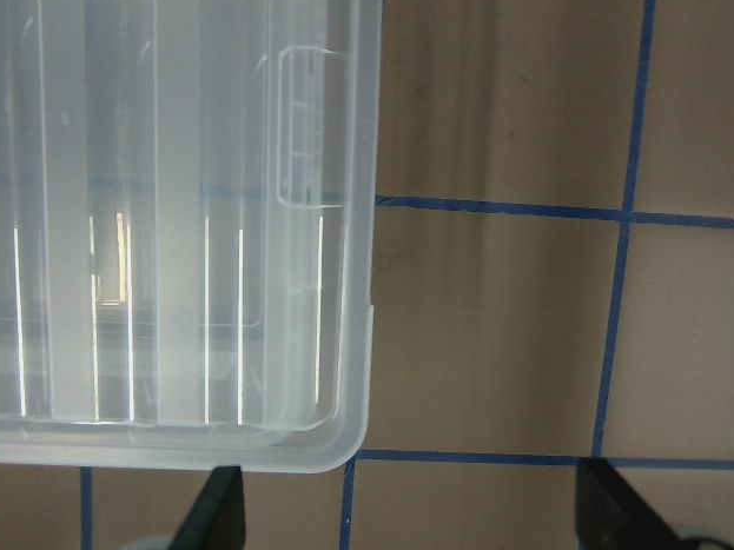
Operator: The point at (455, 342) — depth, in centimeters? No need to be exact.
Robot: 51 cm.
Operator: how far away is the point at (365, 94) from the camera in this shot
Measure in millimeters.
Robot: 321 mm.
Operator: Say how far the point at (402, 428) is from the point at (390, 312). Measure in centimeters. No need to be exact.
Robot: 11 cm.
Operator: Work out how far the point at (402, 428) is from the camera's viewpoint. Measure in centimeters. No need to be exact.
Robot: 52 cm.
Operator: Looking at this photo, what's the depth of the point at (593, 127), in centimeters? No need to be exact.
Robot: 49 cm.
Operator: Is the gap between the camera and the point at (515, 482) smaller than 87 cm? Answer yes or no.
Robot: Yes.
